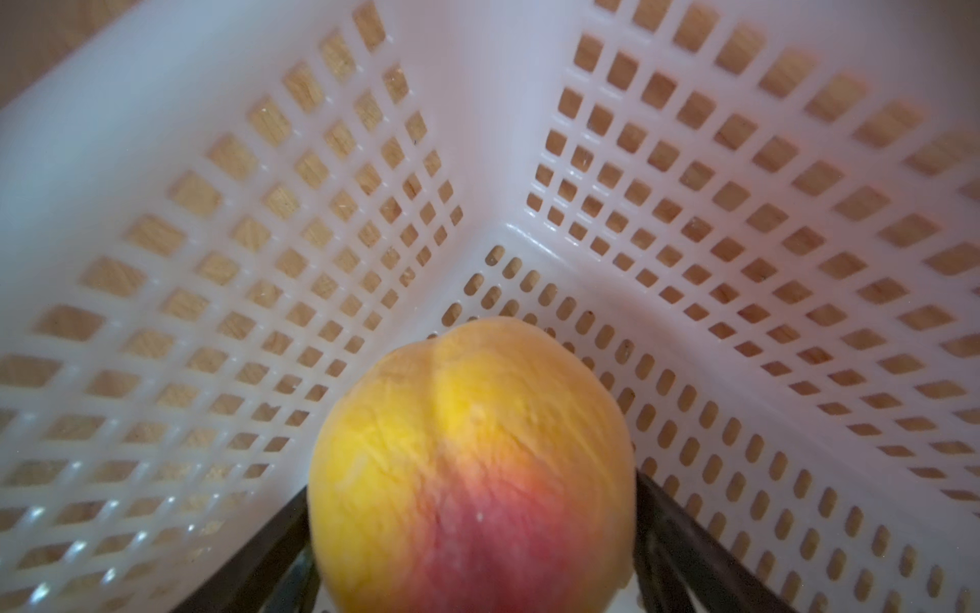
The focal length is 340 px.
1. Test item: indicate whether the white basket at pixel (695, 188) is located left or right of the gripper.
right
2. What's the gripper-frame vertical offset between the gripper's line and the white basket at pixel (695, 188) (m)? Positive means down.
-0.071
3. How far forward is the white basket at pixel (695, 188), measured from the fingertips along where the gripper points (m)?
0.039
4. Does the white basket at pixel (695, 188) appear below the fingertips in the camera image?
no
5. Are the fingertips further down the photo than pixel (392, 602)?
no
